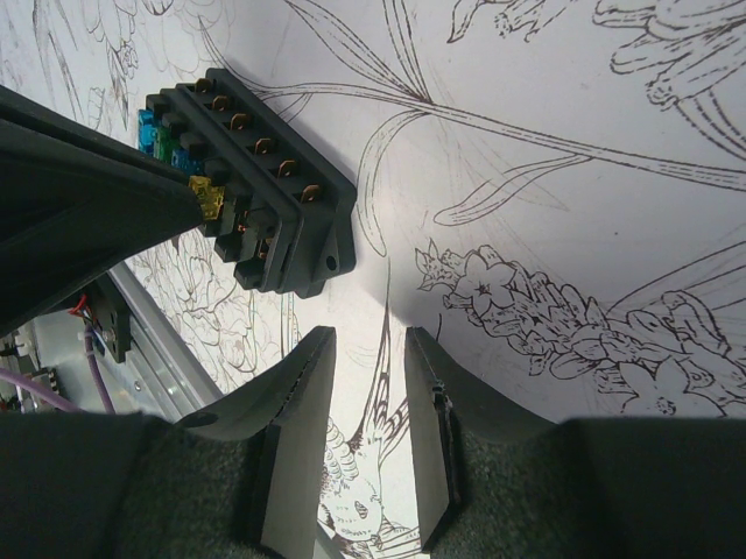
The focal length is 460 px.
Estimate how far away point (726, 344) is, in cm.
9.3
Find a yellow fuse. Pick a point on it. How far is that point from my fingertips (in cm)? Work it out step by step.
Where the fingertips would meet: at (359, 337), depth ≈ 14.9 cm
Yellow fuse: at (208, 195), depth ≈ 15.9 cm
Ahead = object depth - fingertip depth = 15.9 - 14.9 = 1.0 cm
Right of the fingertips ≈ -5.3 cm
Down from the fingertips ≈ -4.8 cm
Straight-line distance = sqrt(ahead^2 + right^2 + down^2) = sqrt(1.0^2 + (-5.3)^2 + (-4.8)^2) = 7.2 cm
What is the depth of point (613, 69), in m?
0.095
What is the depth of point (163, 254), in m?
0.296
